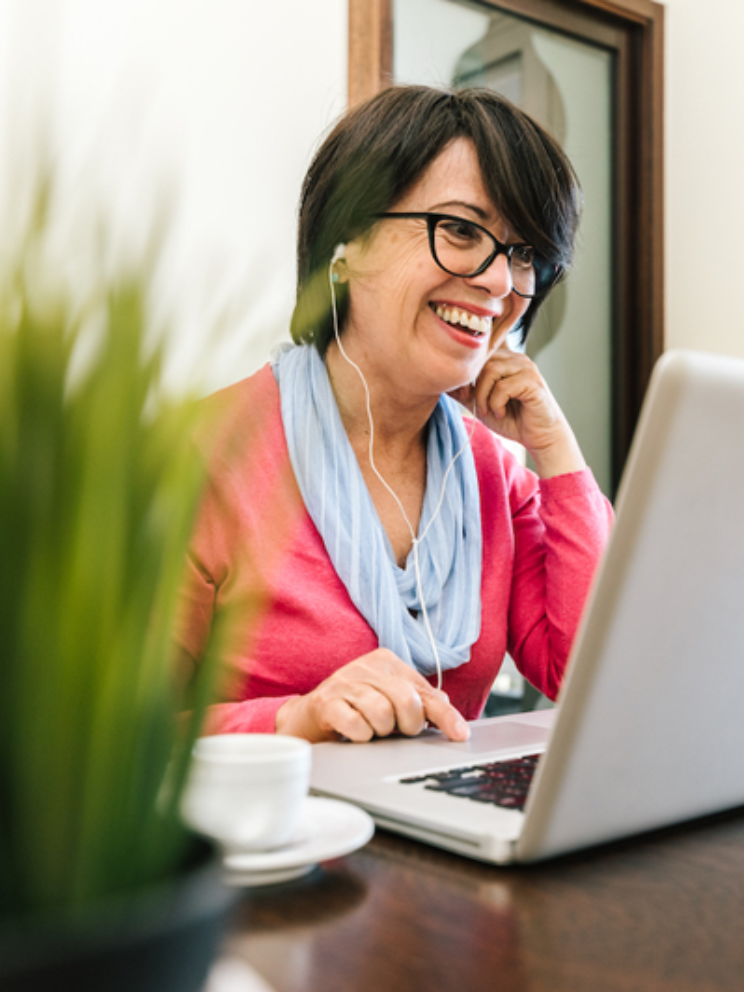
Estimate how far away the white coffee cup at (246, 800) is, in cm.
51.7
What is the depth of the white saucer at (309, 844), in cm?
53.6
